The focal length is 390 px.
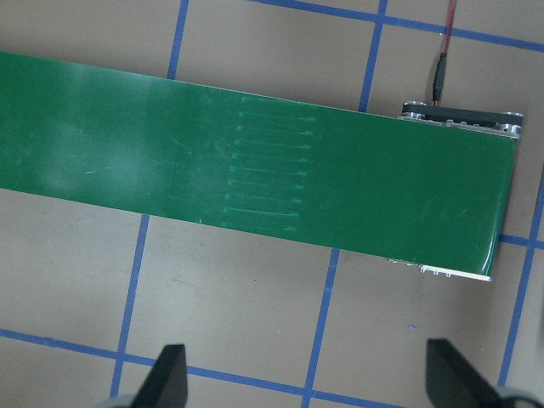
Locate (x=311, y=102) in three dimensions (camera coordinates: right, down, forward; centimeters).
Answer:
(4.5, -12.6, 48.8)

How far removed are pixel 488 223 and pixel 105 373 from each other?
19.59 inches

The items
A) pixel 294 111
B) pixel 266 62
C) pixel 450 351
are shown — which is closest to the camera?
pixel 450 351

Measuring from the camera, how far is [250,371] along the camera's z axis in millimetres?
504

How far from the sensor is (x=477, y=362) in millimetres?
498

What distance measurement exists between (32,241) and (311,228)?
35.9 centimetres

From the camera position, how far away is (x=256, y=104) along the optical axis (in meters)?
0.422

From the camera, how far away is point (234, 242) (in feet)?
1.631

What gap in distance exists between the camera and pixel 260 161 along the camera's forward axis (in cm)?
42.5

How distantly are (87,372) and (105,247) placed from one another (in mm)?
166

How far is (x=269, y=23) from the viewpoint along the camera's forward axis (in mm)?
486

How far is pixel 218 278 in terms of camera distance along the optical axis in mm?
499

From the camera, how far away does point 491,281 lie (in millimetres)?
493

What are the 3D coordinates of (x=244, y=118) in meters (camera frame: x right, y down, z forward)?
(-0.033, -0.091, 0.423)

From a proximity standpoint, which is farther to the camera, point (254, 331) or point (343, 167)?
point (254, 331)

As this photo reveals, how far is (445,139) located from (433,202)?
0.068 m

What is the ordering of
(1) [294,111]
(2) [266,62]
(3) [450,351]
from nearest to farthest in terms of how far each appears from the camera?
(3) [450,351] → (1) [294,111] → (2) [266,62]

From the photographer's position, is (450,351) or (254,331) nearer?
(450,351)

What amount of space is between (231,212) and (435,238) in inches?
8.74

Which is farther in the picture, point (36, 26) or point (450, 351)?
point (36, 26)

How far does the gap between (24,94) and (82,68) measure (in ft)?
0.231

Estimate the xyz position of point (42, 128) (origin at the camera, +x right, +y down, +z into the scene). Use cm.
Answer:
(-25.4, -8.2, 42.8)

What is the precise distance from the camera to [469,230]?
42.3cm
